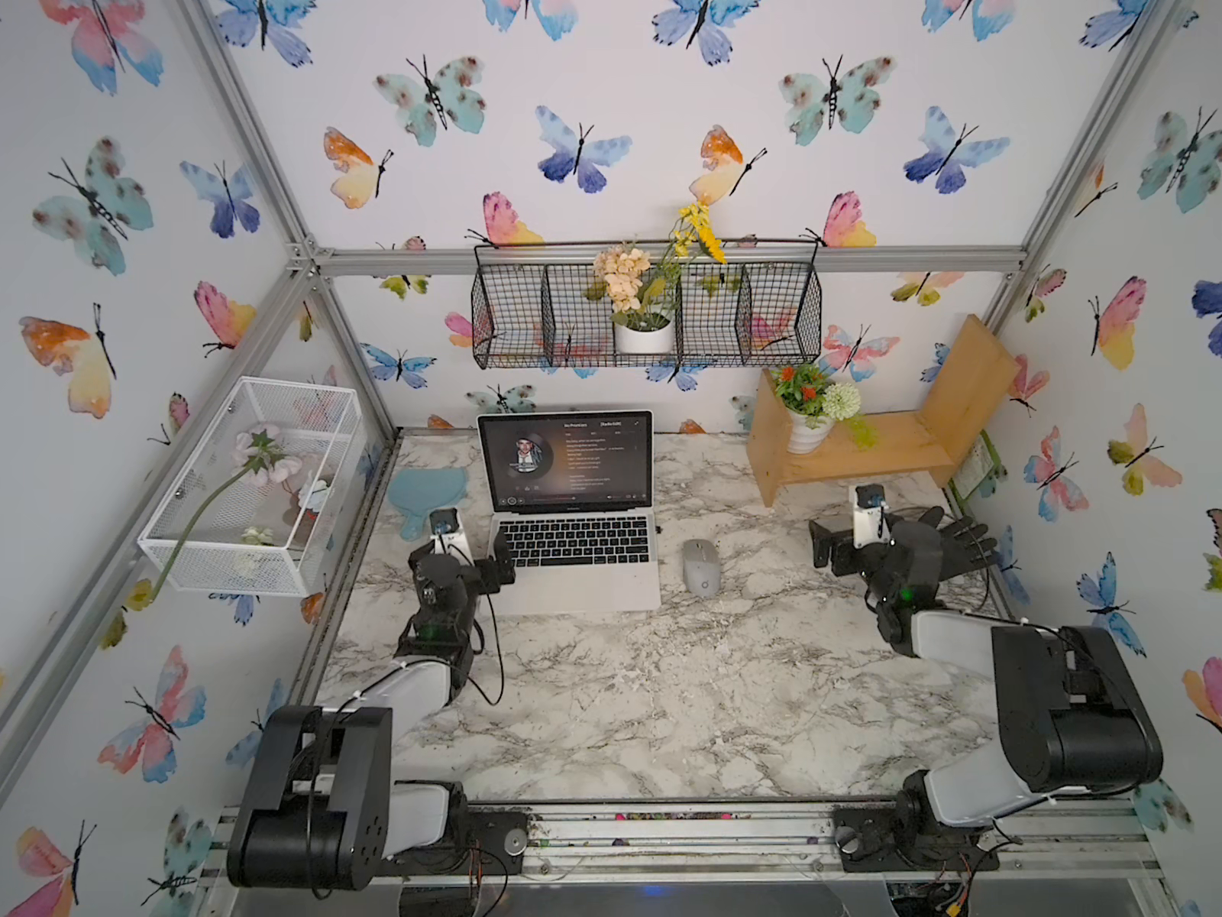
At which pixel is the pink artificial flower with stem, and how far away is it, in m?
(258, 452), 0.730 m
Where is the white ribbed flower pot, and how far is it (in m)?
(806, 434), 1.020 m
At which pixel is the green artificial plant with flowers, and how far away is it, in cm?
(803, 390), 97.4 cm
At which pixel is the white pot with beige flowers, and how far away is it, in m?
(641, 315), 0.908 m
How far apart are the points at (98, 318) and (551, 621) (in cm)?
68.9
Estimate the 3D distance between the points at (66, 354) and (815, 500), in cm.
108.8
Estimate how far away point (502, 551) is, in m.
0.827
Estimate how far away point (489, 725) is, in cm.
85.2
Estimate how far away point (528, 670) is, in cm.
90.6
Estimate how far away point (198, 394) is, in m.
0.736
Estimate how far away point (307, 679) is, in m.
0.948
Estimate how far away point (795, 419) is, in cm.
99.4
